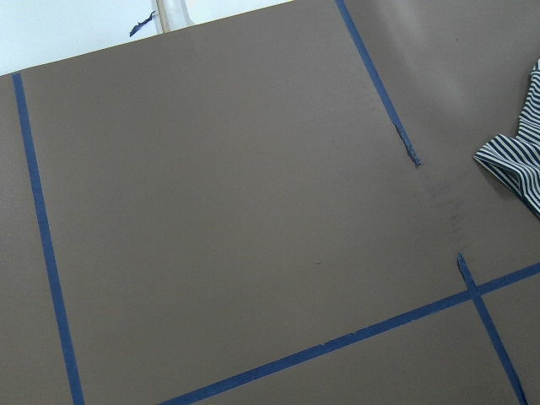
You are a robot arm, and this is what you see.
How far away does the surface at 245,40 sit from the point where this was shot? Give it in inches. A rough figure will do. Estimated at 19 inches.
I want to know how far the surface at 364,321 is from the surface at 245,40. Give it in inches. A rough figure will do. About 14 inches apart.
Which is closer: the surface at 126,268, the surface at 205,37? That would be the surface at 126,268.
What is the distance between the camera and the surface at 137,327? Give it in inches. A rough figure will do. That's 15 inches.
Estimate depth: the surface at 238,265. Give it in inches. A rough figure will do. Approximately 16 inches.
I'm wondering how far the surface at 137,327 is from the surface at 323,199. Give it in inches. A rough figure will do. About 9 inches, straight-line.
Where along the depth axis is the surface at 364,321, counting from the camera? Give it in inches. A rough figure will do. Roughly 16 inches from the viewpoint.
